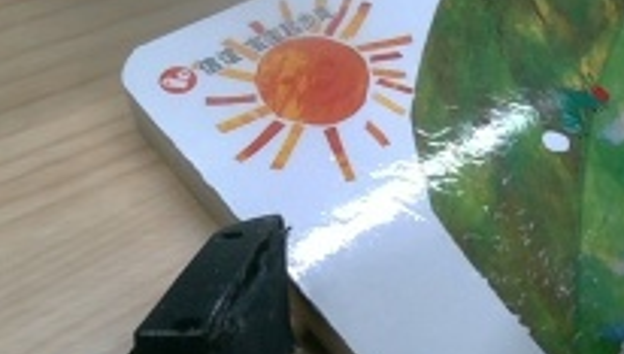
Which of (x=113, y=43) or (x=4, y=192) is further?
(x=113, y=43)

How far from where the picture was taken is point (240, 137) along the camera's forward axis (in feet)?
0.368

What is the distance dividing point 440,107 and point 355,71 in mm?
18

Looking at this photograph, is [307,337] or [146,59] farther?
[146,59]

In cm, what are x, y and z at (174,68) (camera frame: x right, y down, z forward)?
(-2.4, -1.9, 12.4)

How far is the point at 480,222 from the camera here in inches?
4.02

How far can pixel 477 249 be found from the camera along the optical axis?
0.099 metres

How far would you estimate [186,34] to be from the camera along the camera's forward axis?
13.0 cm

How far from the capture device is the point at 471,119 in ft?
0.385

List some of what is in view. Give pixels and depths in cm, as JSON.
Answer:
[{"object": "book", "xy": [604, 167], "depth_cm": 11.0}]

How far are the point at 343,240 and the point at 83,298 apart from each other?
4.6 centimetres

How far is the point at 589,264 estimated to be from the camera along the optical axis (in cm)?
9.8

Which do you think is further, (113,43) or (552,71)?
(113,43)

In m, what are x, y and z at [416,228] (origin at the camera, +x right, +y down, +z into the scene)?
(0.016, 0.008, 0.101)

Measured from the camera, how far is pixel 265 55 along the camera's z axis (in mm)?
127

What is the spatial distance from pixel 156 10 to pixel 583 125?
9.7 centimetres

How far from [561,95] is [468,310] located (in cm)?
5.3

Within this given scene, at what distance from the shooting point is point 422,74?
4.95 inches
